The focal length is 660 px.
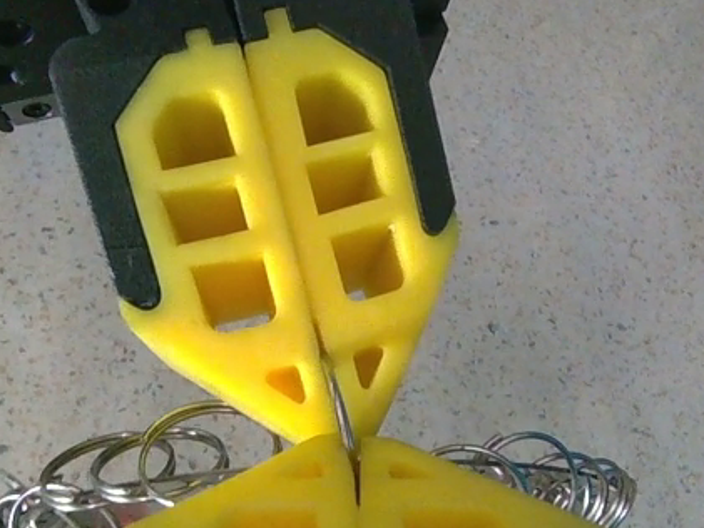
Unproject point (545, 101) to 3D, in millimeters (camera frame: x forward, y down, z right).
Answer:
(421, -106, 126)

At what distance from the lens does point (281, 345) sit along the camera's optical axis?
0.306 ft

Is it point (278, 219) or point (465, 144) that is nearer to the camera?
point (278, 219)

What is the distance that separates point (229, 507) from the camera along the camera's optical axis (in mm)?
72

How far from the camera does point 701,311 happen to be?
359 millimetres

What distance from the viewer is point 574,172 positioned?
0.393 meters

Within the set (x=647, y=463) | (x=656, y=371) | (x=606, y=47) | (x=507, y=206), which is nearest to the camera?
(x=647, y=463)

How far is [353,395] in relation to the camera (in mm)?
97

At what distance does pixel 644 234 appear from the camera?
379 millimetres

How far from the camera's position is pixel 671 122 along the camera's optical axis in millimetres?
436

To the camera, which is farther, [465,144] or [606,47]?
[606,47]

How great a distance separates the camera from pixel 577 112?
0.421m

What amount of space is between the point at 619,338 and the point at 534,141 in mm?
131

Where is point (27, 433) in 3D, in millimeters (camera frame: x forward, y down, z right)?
(259, 66, -127)

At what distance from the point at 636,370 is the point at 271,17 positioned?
299 millimetres

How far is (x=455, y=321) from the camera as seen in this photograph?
0.324 meters

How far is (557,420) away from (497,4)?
0.304 meters

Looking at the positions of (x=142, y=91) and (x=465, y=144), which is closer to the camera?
(x=142, y=91)

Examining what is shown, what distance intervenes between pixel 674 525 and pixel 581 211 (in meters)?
0.169

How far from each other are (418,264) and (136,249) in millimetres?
40

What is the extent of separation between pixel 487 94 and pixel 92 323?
27.1cm

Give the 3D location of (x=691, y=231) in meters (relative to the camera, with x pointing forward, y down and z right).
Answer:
(0.388, -0.020, 0.202)

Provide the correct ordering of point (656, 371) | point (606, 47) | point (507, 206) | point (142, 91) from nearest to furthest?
point (142, 91), point (656, 371), point (507, 206), point (606, 47)
